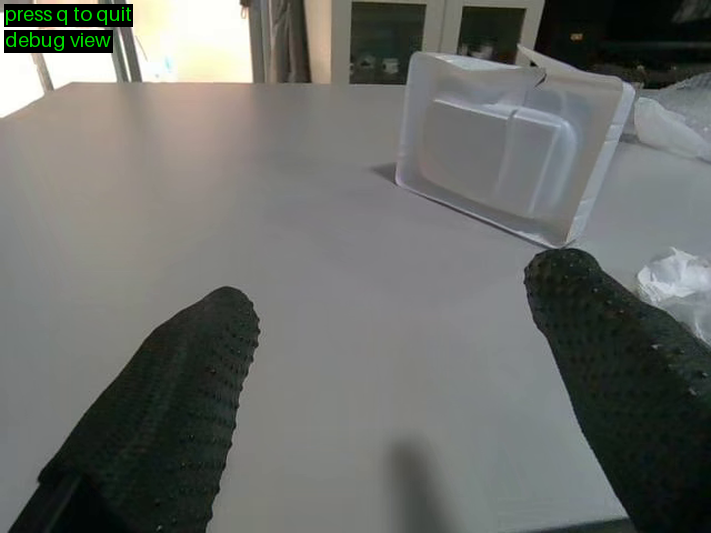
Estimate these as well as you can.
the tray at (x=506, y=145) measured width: 14 cm
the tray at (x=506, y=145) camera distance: 28 cm
